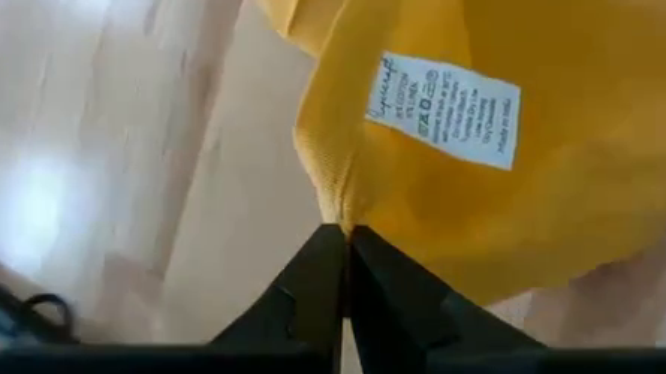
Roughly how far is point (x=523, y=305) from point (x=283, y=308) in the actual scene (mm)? That's roughly 194 mm.
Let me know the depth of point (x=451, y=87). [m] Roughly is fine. 0.14 m.
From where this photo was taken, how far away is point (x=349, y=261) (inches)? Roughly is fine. 4 in, roughly.
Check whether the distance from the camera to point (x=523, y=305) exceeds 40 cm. no
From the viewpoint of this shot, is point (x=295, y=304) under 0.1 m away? yes
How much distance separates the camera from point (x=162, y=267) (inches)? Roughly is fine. Roughly 12 in.
